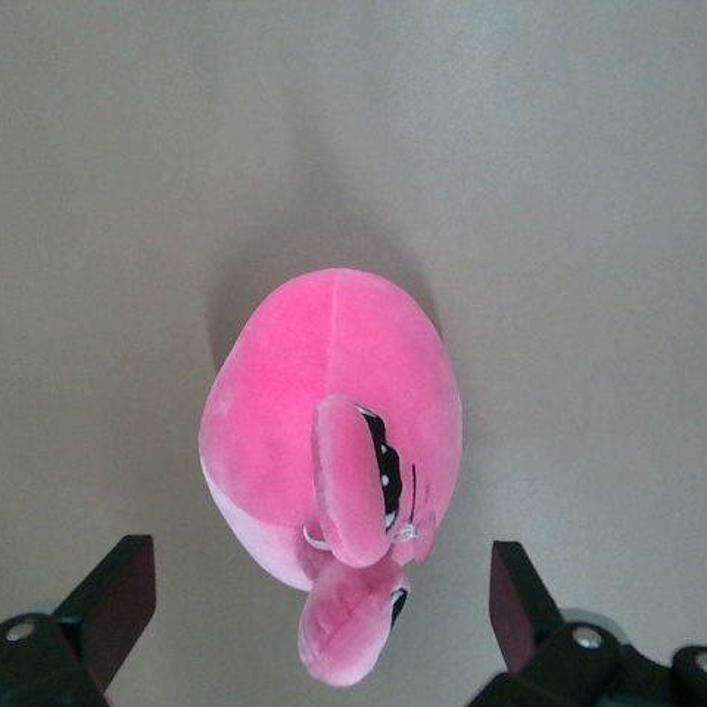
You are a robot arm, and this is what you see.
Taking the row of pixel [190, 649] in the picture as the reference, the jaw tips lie above it.
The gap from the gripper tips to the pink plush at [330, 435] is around 60 mm.
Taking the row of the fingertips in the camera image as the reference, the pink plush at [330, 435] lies above it.
